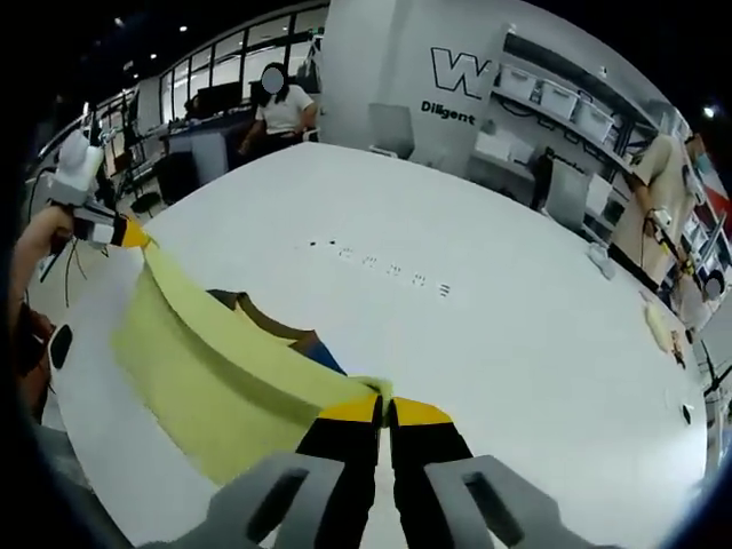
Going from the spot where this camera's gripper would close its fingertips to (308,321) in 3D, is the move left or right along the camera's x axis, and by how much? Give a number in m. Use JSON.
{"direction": "left", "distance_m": 0.099}

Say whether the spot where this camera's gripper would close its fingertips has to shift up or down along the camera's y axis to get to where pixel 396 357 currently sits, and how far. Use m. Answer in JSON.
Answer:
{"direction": "down", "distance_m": 0.027}

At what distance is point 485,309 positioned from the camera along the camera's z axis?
345 millimetres

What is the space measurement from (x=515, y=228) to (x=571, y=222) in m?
1.105

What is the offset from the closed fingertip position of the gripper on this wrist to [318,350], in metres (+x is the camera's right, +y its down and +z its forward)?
(-0.079, 0.016, 0.131)

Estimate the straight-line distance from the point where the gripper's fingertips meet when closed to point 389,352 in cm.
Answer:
14.9

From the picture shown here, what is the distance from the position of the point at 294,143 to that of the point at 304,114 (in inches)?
9.50

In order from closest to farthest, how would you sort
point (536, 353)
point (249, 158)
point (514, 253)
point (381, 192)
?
1. point (536, 353)
2. point (514, 253)
3. point (381, 192)
4. point (249, 158)

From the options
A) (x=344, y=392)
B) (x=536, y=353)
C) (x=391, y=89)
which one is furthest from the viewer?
(x=391, y=89)

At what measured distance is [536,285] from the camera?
0.411 metres

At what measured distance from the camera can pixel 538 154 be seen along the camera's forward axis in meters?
1.636

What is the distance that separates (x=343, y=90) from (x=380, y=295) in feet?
7.575

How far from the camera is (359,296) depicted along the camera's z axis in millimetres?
328

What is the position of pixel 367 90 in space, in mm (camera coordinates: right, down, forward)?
(-107, -1799, 1679)

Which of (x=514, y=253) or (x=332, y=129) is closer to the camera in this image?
(x=514, y=253)

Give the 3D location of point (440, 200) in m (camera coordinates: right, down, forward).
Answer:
(0.160, -0.224, 0.588)

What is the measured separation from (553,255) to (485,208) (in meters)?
0.231

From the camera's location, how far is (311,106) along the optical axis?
1.371m

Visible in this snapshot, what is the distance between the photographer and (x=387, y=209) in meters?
0.506

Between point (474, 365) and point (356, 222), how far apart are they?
0.330 metres

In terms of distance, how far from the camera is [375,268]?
37.1cm

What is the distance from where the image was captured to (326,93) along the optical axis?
171.0cm

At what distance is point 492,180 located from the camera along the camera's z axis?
6.308 feet

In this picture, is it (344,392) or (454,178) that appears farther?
(454,178)

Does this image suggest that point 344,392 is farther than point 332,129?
No

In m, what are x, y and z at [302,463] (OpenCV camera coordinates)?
(-0.023, 0.053, 0.055)

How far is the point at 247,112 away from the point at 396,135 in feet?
5.589
